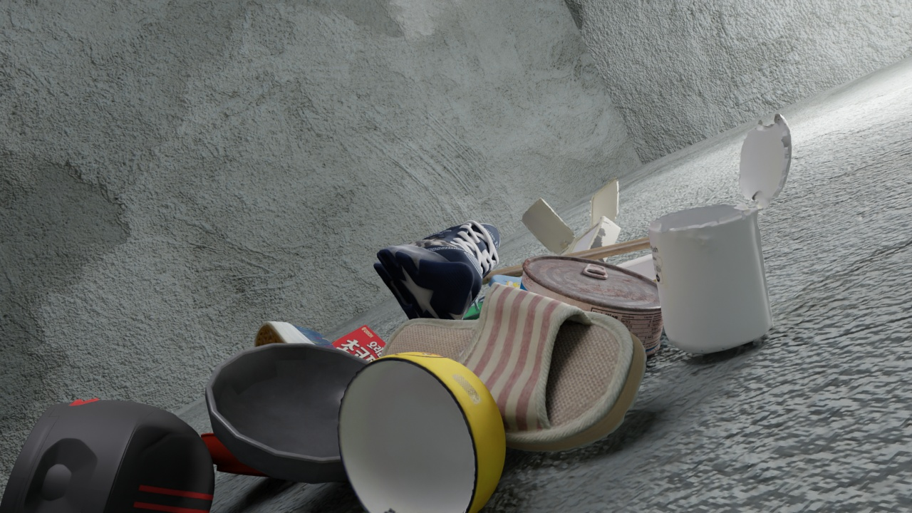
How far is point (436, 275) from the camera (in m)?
0.64
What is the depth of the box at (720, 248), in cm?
48.6
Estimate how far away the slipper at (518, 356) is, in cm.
50.3
